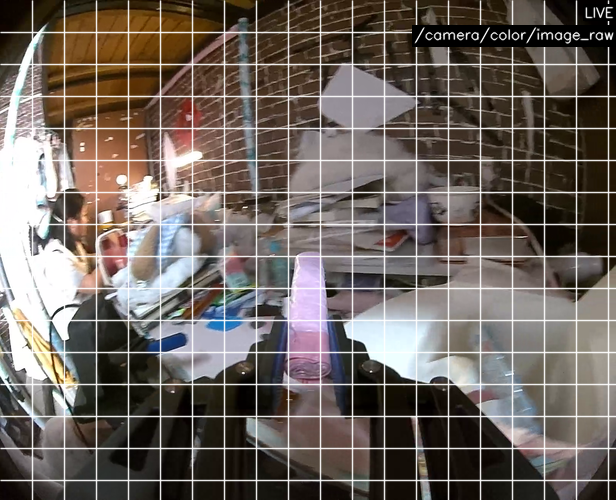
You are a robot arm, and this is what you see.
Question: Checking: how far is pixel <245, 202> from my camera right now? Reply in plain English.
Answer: 770 mm from the camera.

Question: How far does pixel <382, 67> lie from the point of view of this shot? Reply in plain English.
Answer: It's roughly 521 mm from the lens.

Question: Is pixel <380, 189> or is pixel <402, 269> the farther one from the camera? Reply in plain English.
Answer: Probably pixel <380, 189>.

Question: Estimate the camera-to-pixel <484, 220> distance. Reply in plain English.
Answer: Approximately 348 mm.

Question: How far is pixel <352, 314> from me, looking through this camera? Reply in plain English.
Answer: 410 mm, roughly.

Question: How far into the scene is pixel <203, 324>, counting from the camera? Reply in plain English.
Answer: Approximately 432 mm.

